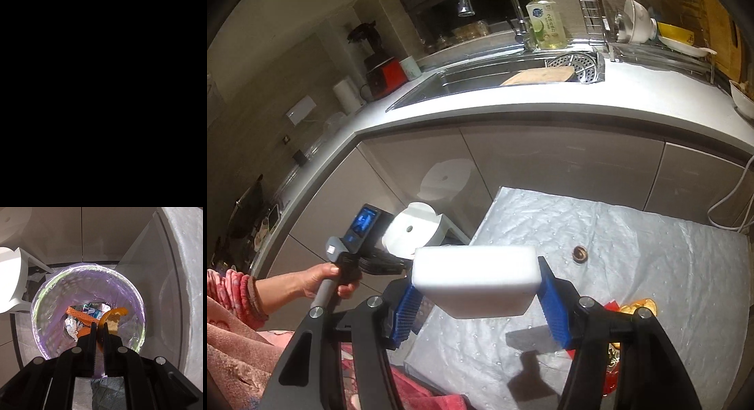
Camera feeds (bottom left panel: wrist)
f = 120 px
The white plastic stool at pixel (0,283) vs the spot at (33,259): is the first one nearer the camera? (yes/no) yes
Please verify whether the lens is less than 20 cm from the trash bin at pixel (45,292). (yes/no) no
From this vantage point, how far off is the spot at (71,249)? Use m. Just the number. 0.535
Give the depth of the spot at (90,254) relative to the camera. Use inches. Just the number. 24.4
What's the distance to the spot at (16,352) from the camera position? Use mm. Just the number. 685
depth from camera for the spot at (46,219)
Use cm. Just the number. 27.9
